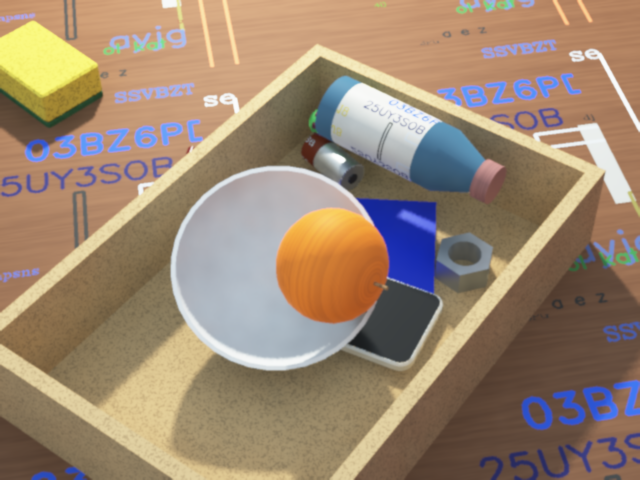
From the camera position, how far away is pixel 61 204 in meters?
0.955

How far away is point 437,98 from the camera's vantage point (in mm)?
923

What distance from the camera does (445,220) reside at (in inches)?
36.72

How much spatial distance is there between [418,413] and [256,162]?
0.961ft

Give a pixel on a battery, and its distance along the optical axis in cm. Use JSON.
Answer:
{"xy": [332, 161], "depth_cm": 94.6}

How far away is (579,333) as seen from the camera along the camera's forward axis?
85.7cm

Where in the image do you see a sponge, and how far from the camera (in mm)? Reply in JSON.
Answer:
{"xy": [46, 75], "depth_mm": 1011}

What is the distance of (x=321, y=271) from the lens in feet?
2.450

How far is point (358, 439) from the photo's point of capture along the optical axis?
79.4cm

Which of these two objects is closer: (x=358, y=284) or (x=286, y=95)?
(x=358, y=284)

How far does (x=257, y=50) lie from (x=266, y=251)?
11.58 inches

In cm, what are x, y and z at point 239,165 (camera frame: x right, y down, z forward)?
(-6.3, -5.8, 93.1)

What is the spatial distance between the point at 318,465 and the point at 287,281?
124mm

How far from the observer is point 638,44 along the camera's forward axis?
108.8 cm

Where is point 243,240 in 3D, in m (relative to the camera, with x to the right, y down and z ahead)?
(-0.055, 0.000, 0.858)

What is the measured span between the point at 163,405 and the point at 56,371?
3.28 inches

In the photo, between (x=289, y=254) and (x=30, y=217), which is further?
(x=30, y=217)

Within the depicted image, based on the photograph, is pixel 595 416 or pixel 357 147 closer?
pixel 595 416

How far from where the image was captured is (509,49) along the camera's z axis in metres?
1.085
